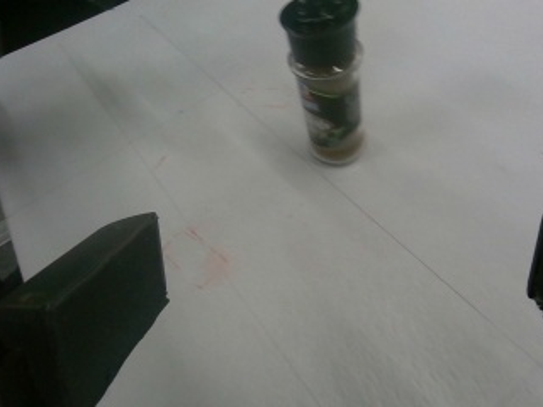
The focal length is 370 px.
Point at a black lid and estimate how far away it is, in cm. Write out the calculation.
Pixel: (316, 21)
Edges: (287, 33), (355, 33)
Span in the image = 355 - 287 = 68 px
Real span ~ 3.4 cm
Depth = focal length * real span / span in the image = 370 * 3.4 / 68 = 18.5 cm
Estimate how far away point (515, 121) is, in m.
0.26
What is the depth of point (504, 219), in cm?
22.0
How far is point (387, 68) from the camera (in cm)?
31.2
